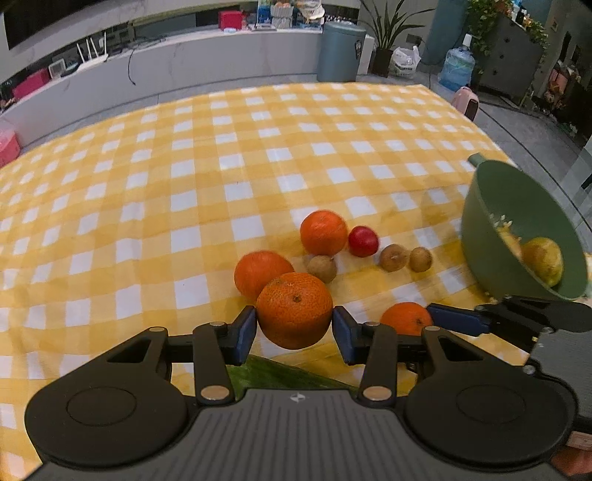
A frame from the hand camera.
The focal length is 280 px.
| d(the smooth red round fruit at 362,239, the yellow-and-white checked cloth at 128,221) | 25.2 centimeters |
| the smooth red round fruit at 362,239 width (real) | 3.0 centimeters |
